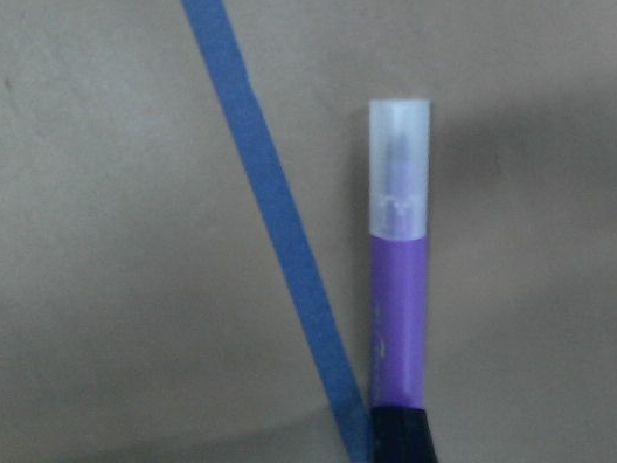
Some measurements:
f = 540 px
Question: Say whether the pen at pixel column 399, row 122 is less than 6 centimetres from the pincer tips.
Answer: No

